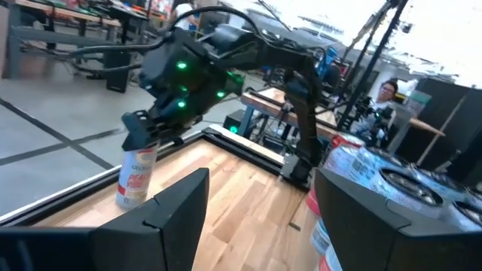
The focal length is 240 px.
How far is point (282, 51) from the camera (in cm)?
43.1
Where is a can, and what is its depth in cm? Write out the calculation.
Position in the image: (139, 159)
Edge pixels: (120, 171), (150, 178)
Span in the image = √((150 - 120)² + (178 - 171)²) = 31 px
True span ≈ 5.6 cm
Distance from the camera = focal length × true span / span in the image = 240 × 5.6 / 31 = 43.4 cm
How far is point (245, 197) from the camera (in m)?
0.651
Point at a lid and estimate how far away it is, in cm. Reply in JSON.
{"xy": [407, 184], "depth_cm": 21.5}
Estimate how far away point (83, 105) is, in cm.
282.4
